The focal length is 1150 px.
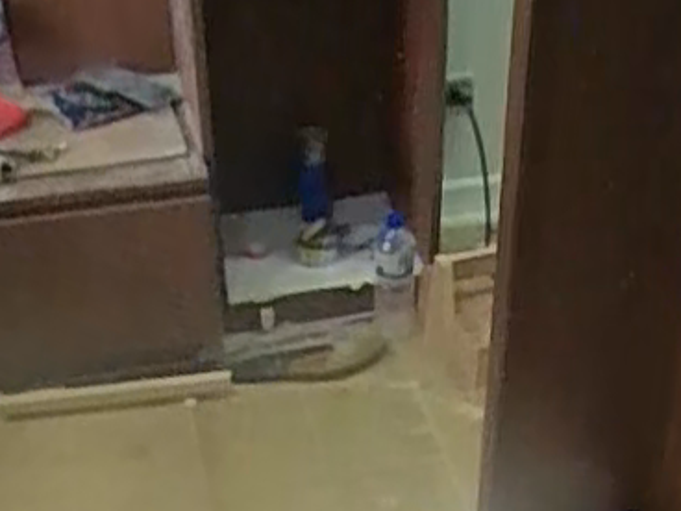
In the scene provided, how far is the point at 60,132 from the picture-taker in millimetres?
1750

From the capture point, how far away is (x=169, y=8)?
171.7 centimetres

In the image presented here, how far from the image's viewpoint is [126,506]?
173.2 centimetres

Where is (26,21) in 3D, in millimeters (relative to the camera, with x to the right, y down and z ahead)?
(-567, -426, 2160)

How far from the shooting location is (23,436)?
69.24 inches

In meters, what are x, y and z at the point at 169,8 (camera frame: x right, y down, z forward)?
(-0.248, -0.361, 1.717)

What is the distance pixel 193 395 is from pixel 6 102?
21.03 inches

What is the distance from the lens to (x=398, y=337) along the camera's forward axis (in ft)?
6.495

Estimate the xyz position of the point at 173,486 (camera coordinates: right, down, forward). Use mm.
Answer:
(-258, 358, 1801)

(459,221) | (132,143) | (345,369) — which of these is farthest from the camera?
(459,221)

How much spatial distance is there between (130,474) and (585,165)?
1.445m

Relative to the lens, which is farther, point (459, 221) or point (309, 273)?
point (459, 221)

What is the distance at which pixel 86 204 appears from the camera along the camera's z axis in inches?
64.67

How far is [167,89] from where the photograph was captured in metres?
1.810

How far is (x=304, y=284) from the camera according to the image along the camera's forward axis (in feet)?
6.547

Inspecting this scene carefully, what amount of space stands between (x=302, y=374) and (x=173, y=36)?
58.8cm

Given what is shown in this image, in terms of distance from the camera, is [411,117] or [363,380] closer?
[411,117]

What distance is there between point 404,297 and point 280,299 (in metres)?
0.217

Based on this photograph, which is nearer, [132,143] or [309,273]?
[132,143]

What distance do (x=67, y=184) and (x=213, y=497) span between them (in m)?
0.541

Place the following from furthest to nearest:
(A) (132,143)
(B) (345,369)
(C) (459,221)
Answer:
(C) (459,221)
(B) (345,369)
(A) (132,143)

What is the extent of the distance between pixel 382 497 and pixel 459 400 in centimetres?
23.0

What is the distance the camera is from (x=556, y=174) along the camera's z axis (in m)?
0.474
